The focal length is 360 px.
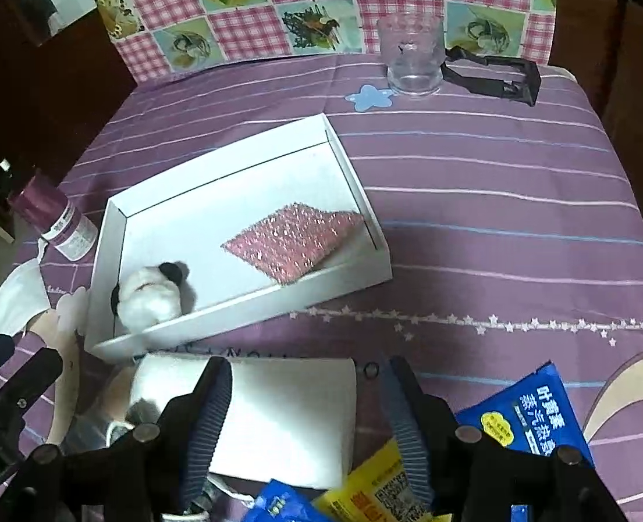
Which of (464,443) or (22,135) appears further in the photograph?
(22,135)

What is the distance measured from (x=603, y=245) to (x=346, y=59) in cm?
43.6

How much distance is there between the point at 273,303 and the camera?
25.8 cm

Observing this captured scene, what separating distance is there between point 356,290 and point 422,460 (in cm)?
20.1

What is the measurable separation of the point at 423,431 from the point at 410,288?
0.637ft

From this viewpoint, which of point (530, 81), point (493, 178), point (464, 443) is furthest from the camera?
point (530, 81)

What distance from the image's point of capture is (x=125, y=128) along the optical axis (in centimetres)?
55.1

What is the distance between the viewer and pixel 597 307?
0.22 metres

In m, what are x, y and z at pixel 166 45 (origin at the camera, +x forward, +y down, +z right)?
(0.526, -0.401, -0.278)

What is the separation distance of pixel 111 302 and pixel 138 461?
0.27 m

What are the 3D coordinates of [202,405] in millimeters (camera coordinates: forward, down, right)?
(88, 39, -32)

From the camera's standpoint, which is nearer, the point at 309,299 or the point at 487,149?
the point at 309,299

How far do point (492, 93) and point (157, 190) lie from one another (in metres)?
0.42

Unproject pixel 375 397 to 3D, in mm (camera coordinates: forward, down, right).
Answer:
(228, 92, 37)

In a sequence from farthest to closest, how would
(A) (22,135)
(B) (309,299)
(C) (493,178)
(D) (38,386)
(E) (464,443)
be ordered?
(A) (22,135) → (C) (493,178) → (B) (309,299) → (D) (38,386) → (E) (464,443)

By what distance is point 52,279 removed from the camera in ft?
1.23

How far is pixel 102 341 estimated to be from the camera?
27.8 cm

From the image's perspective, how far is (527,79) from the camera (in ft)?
1.18

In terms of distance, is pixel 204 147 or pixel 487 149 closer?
pixel 487 149

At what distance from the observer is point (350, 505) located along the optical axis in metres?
0.17

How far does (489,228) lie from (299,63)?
41.0 cm

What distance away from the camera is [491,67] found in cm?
41.0

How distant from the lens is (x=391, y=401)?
4.09 inches
